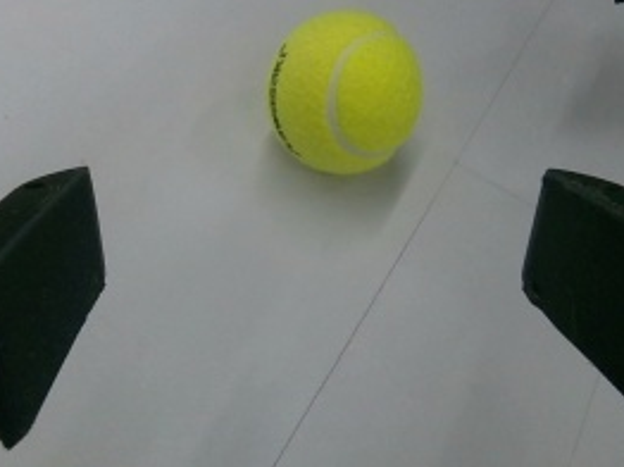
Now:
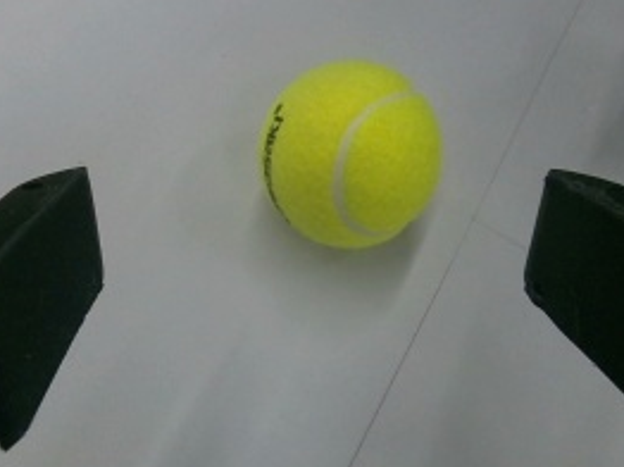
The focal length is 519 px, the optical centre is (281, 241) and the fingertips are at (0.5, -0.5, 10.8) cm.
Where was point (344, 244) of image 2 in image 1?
[338, 169]
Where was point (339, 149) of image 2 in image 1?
[333, 72]
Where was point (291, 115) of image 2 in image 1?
[293, 49]
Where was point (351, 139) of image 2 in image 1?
[343, 64]
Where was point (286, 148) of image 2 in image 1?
[288, 76]
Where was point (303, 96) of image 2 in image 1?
[303, 34]
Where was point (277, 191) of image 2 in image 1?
[280, 116]
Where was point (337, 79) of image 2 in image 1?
[332, 19]
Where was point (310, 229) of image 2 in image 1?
[308, 150]
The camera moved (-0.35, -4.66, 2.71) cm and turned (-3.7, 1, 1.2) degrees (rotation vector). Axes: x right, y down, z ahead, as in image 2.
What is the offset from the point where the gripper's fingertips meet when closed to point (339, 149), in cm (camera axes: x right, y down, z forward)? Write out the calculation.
Same point in image 1: (333, 72)
Lens distortion: small
Corrected for the turn = (333, 72) rotated by (3.7, -1, -1.2) degrees = (321, 33)
Disparity in y = 33 - 149 = -116 px
Pixels from centre = 33 - 241 = -208 px
Depth = (focal length × move down - pixels from centre × move ahead) / disparity = (519 × (-4.66) - (-208) × 2.71) / (-116) = (-2418.54 - (-563.68)) / (-116) = -1854.86 / (-116) = 16.0 cm
Right of the camera = (x - centre x) × depth / focal length = (339 - 281) × 16.0 / 519 = 1.8 cm
Down from the camera = (y - centre y) × depth / focal length = (149 - 241) × 16.0 / 519 = -2.8 cm
Offset = (right, down, depth) - fingertips = (1.8, -2.8, 16.0) - (0.5, -0.5, 10.8) = (1.3, -2.3, 5.2) cm
Between the fingers? no
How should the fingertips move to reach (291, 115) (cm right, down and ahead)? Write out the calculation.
Same point in image 1: (293, 49)
Lens distortion: small
Corrected for the turn = (293, 49) rotated by (3.7, -1, -1.2) degrees = (280, 10)
Disparity in y = 10 - 115 = -105 px
Pixels from centre = 10 - 241 = -231 px
Depth = (focal length × move down - pixels from centre × move ahead) / disparity = (519 × (-4.66) - (-231) × 2.71) / (-105) = (-2418.54 - (-626.01)) / (-105) = -1792.53 / (-105) = 17.1 cm
Right of the camera = (x - centre x) × depth / focal length = (291 - 281) × 17.1 / 519 = 0.3 cm
Down from the camera = (y - centre y) × depth / focal length = (115 - 241) × 17.1 / 519 = -4.2 cm
Offset = (right, down, depth) - fingertips = (0.3, -4.2, 17.1) - (0.5, -0.5, 10.8) = (-0.2, -3.7, 6.3) cm
Between the fingers? no
